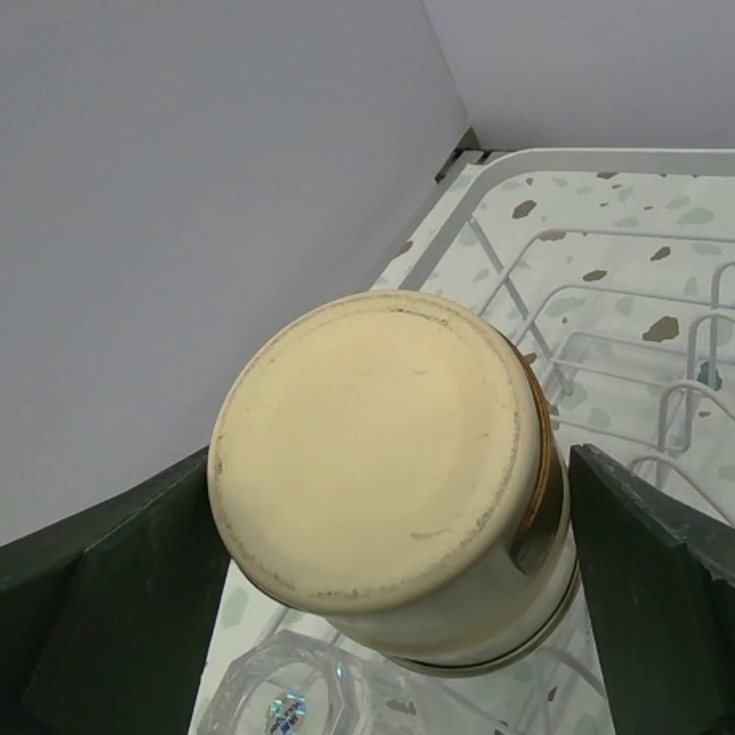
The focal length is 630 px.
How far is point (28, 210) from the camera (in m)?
0.30
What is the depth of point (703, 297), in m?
0.32
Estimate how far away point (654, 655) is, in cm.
9.8
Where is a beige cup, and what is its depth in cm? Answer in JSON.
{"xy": [375, 449], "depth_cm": 11.2}
